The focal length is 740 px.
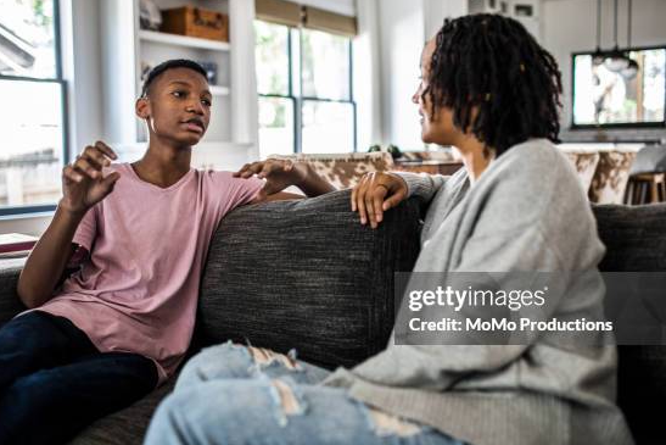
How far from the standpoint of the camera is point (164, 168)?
74.8 inches

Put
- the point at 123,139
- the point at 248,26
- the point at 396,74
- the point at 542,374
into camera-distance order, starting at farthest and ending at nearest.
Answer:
1. the point at 396,74
2. the point at 248,26
3. the point at 123,139
4. the point at 542,374

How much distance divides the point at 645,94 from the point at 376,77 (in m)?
4.11

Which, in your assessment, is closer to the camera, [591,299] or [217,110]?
[591,299]

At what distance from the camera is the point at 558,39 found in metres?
10.5

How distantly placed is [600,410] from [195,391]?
0.59 meters

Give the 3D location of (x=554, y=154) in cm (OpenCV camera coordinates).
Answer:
(35, -11, 116)

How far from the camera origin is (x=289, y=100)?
23.8 feet

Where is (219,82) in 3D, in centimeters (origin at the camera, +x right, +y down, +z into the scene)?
(-92, -113, 601)

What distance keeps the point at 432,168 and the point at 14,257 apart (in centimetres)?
345

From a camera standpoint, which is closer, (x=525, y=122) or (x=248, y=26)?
(x=525, y=122)

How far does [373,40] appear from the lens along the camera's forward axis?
26.9ft

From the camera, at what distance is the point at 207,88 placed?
1963 mm

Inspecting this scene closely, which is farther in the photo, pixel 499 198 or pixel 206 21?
pixel 206 21

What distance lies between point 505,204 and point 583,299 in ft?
0.65

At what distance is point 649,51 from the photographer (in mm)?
9924

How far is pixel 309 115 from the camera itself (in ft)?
24.8

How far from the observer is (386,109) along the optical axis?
842 cm

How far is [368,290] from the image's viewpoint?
160 centimetres

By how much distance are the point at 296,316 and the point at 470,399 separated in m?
0.69

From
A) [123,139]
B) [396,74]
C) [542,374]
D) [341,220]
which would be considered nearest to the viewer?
[542,374]

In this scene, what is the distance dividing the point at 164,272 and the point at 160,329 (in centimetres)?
14

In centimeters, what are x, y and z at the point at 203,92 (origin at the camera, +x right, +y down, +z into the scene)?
(-34, -34, 194)
